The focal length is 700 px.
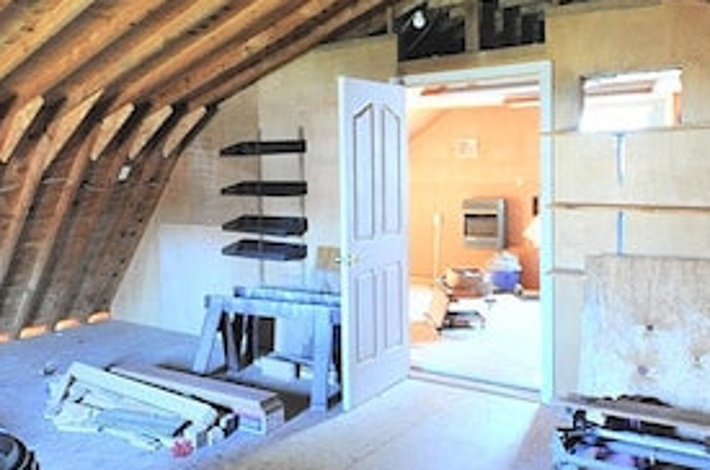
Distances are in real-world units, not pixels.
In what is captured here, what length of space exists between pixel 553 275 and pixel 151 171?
3379 millimetres

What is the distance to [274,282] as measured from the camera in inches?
241

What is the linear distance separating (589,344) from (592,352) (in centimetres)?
5

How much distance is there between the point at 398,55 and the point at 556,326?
2220mm

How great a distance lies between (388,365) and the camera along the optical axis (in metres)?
5.37

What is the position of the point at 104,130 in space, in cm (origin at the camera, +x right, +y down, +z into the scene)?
(-190, -79, 498)

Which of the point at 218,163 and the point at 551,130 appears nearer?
the point at 551,130

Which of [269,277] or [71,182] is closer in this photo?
[71,182]

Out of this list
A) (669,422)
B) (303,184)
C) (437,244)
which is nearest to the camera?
(669,422)

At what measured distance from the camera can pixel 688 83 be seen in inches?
183

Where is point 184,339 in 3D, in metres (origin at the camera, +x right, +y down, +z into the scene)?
(-1.62, 0.98, 6.42)

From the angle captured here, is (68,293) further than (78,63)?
Yes

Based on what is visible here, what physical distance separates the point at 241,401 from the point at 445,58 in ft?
9.38

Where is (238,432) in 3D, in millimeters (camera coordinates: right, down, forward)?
(-770, 1252, 4485)

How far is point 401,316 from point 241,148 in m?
1.95

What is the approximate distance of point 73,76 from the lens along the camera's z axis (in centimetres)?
417

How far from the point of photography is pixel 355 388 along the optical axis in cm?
496

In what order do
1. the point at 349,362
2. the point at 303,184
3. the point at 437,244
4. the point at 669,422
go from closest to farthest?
1. the point at 669,422
2. the point at 349,362
3. the point at 303,184
4. the point at 437,244

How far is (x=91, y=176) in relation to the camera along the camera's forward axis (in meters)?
5.46

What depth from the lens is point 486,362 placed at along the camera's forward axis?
628 cm

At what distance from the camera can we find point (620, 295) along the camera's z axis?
15.2 feet

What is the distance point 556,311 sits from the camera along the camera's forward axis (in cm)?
511

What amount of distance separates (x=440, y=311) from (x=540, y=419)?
8.50ft
